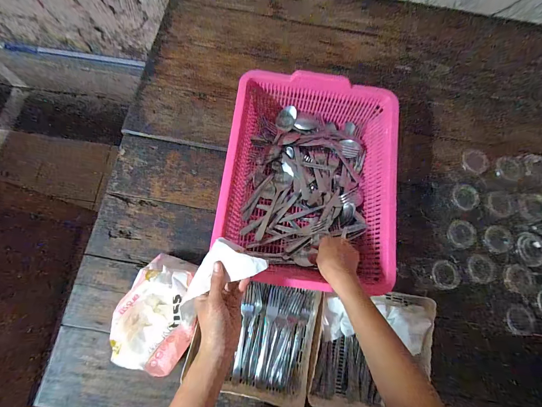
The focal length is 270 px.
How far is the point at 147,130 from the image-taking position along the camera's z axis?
24.75 inches

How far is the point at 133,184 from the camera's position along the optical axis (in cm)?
59.4

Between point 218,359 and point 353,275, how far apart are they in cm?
23.1

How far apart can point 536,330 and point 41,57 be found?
2.151 m

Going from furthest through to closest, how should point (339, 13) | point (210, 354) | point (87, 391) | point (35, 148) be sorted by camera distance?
point (35, 148) > point (339, 13) > point (87, 391) > point (210, 354)

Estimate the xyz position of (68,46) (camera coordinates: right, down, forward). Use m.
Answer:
(-0.993, -0.769, 1.311)

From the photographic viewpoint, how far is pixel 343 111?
571 millimetres

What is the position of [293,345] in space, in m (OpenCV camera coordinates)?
(0.043, 0.274, 0.516)

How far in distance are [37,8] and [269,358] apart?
5.296 ft

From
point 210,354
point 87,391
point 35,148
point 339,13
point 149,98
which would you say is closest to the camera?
point 210,354

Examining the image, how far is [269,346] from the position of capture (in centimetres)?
51.1

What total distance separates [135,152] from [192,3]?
439mm

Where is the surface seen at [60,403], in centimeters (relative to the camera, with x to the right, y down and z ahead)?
(-37.8, 36.0, 48.1)

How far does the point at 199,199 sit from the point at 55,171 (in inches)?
55.63

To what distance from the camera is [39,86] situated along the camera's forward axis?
157.1 cm

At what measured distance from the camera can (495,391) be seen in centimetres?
50.5

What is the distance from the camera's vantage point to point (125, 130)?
62.4 centimetres

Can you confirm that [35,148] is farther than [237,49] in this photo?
Yes

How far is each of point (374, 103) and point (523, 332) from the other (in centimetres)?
50.7

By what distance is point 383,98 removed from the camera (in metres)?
0.527

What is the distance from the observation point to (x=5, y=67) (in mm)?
1487

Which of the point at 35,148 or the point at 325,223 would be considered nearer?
the point at 325,223

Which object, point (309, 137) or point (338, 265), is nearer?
point (338, 265)
